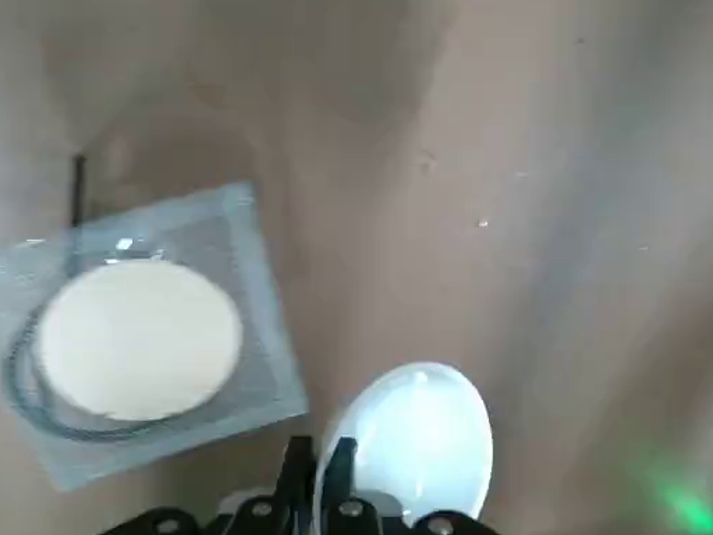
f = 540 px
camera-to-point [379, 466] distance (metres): 0.159
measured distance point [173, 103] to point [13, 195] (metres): 0.106
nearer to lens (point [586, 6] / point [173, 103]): point [173, 103]
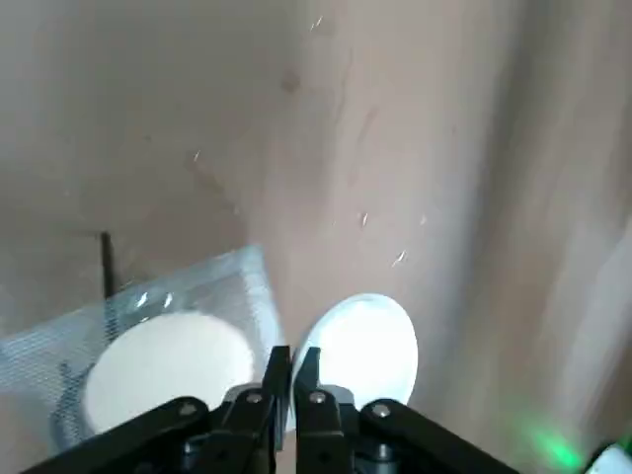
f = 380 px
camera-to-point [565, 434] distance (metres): 0.788
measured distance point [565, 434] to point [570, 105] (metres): 0.678
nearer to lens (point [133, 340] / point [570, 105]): point [133, 340]
